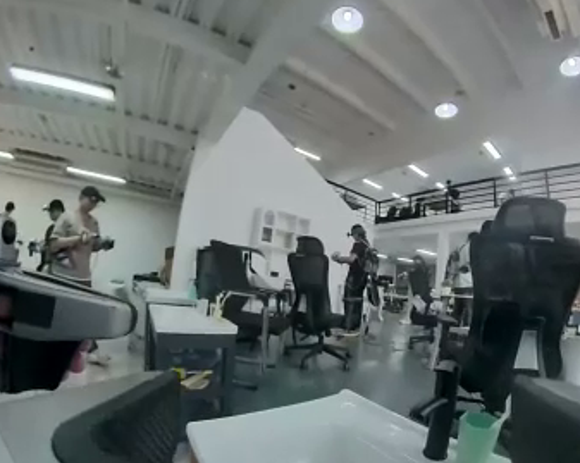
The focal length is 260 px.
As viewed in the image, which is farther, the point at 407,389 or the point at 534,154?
the point at 534,154

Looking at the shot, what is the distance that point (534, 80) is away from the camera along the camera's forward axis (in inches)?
154.75

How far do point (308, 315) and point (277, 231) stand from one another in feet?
8.08

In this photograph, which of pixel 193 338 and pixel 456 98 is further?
pixel 456 98

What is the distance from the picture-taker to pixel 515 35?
3.27m

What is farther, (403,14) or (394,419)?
(403,14)

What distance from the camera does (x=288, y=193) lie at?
479.2cm

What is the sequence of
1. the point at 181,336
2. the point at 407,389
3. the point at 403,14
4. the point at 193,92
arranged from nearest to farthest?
the point at 181,336, the point at 407,389, the point at 193,92, the point at 403,14

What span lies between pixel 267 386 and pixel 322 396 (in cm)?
41.3

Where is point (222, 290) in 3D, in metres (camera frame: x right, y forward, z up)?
(-0.463, 1.753, -0.392)

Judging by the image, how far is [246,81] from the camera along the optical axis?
86.37 inches

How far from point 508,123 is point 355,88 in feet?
12.98

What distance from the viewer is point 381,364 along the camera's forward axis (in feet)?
7.78

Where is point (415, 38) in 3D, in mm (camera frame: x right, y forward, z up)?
(2429, 4380, 4097)

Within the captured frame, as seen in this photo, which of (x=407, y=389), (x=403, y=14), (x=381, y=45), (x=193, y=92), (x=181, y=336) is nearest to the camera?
(x=181, y=336)

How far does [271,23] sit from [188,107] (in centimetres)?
180.1

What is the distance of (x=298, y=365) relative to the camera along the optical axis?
7.254 feet

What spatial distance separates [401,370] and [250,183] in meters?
3.51

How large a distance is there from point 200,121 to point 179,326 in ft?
9.58

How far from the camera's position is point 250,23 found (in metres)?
1.84

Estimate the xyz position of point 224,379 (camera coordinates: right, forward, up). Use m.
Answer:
(-0.383, 1.318, -0.805)

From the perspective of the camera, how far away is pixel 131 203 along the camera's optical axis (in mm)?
5419

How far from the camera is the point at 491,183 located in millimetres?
5247
